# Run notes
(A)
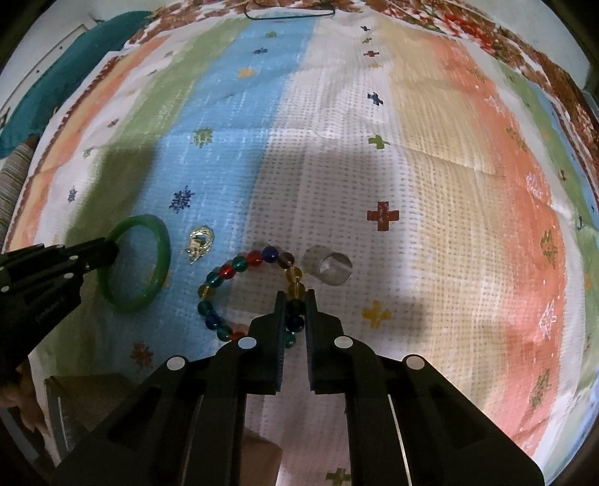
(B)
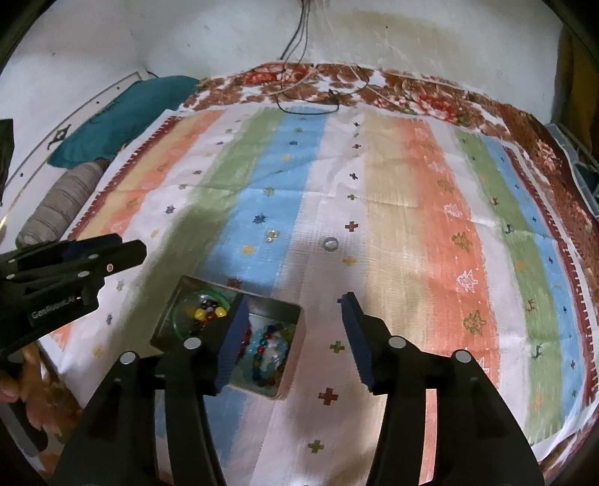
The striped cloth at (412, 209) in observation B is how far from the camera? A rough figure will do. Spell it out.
thirty-five centimetres
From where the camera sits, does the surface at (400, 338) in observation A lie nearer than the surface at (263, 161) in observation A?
yes
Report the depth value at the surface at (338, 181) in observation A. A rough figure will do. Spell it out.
fifteen centimetres
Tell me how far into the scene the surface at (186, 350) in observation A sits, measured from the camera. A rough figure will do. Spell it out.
twelve centimetres
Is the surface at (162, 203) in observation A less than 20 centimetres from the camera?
yes
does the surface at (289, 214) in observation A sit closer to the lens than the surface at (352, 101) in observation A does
yes
